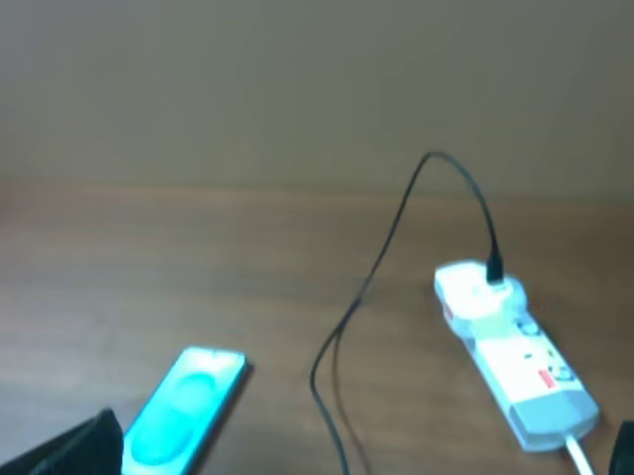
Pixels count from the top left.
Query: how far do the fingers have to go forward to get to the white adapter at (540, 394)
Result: About 10 inches.
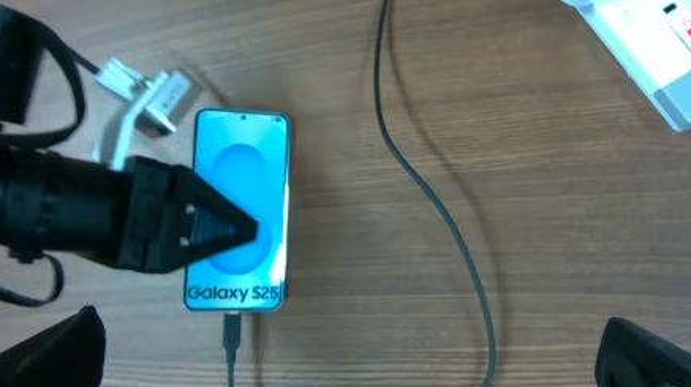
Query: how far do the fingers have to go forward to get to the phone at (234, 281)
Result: About 8 inches.
